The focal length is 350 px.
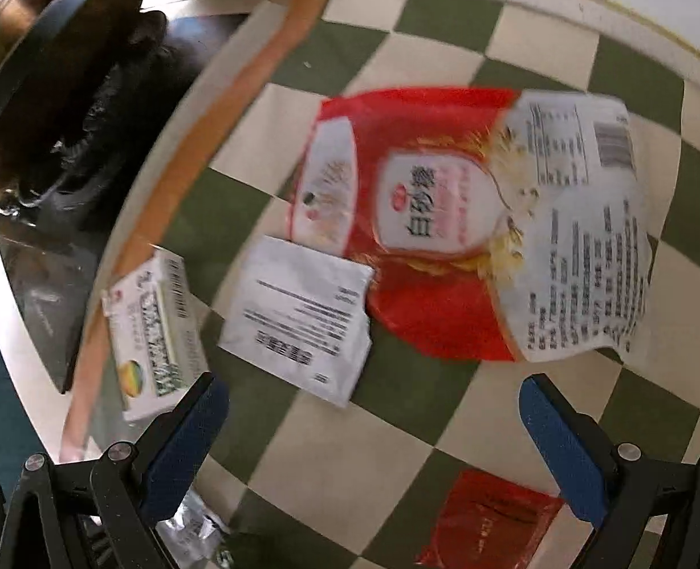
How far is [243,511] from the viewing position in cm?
18.5

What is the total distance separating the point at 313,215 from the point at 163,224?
127mm

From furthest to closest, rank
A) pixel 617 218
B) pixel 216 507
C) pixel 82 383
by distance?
pixel 82 383
pixel 216 507
pixel 617 218

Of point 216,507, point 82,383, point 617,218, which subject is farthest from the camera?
point 82,383

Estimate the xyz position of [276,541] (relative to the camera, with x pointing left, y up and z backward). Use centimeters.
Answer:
(5.0, -16.2, -17.7)

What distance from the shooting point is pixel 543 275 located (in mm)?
159

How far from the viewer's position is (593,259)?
0.149 meters

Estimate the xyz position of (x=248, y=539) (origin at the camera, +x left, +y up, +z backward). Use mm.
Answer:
(68, -163, -176)

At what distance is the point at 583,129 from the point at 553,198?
50 mm

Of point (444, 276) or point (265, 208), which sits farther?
point (265, 208)

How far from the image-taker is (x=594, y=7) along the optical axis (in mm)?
147

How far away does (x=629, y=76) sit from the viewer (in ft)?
0.517

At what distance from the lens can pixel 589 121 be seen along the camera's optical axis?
153 millimetres

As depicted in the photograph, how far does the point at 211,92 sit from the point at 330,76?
114 millimetres

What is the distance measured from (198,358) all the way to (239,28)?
1.007 ft

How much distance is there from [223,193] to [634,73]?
31.6cm

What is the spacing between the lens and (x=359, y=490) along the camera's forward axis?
17.2cm

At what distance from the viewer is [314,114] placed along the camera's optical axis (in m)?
0.222

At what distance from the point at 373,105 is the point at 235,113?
115 millimetres

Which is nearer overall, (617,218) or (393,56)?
(617,218)

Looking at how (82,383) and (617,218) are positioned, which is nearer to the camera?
(617,218)

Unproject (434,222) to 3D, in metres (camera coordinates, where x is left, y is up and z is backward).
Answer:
(-0.045, 0.034, -0.186)

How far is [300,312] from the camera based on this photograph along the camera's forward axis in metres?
0.201
